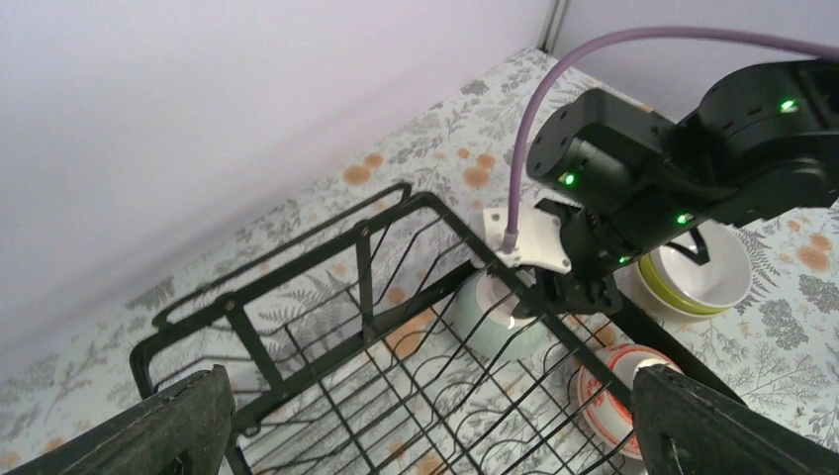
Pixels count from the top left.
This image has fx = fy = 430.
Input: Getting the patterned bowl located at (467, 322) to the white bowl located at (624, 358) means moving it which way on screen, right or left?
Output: right
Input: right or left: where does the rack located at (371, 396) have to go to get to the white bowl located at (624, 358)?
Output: right
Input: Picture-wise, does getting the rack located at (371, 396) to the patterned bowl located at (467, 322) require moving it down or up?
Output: up
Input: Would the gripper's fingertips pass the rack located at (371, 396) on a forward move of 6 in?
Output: no
